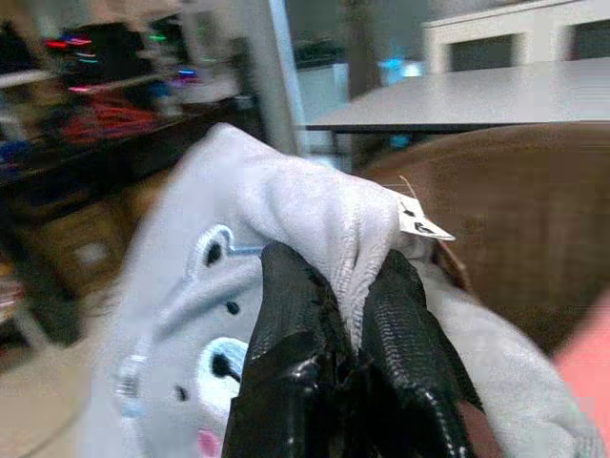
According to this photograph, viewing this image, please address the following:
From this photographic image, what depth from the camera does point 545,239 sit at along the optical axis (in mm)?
605

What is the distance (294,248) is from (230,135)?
0.12 metres

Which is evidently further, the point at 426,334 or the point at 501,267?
the point at 501,267

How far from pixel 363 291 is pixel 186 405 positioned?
7.8cm

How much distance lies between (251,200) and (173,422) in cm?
7.2

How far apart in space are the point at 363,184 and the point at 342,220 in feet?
0.06

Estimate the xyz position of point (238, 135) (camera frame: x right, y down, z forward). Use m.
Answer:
(-0.034, -0.046, 0.195)

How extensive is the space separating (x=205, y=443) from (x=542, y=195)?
2.135 ft

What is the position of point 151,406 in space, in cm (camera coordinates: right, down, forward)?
(-5.0, 5.8, 12.5)

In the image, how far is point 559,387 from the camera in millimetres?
91

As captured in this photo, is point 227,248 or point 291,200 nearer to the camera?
point 291,200

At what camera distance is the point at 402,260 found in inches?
3.11

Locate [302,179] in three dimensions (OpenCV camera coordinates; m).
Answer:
(-0.001, -0.013, 0.104)

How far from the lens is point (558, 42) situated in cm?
114.4

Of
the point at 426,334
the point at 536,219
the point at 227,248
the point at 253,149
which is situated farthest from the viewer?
the point at 536,219

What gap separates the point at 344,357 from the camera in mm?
62

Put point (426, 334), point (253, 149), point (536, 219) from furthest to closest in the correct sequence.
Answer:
point (536, 219), point (253, 149), point (426, 334)

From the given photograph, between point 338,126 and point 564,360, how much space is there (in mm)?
689

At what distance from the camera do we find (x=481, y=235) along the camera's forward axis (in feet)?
2.14

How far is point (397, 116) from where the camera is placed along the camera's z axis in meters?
0.94

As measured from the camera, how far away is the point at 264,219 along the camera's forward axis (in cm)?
10.7

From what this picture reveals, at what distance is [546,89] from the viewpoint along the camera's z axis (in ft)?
3.00

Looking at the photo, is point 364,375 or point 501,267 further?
point 501,267
